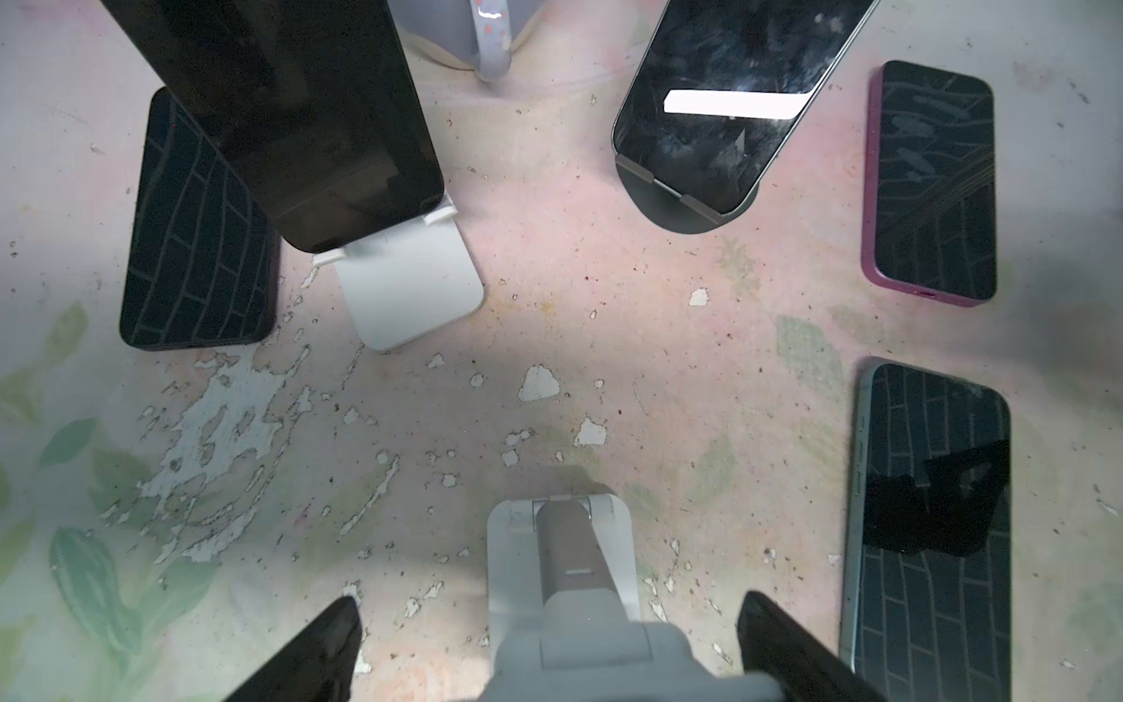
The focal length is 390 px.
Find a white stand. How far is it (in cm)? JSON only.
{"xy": [411, 286], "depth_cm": 20.2}
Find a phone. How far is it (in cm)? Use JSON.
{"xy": [930, 244], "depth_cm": 22.5}
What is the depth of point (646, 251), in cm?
22.5
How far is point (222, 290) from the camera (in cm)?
20.3
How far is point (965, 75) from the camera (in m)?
0.250
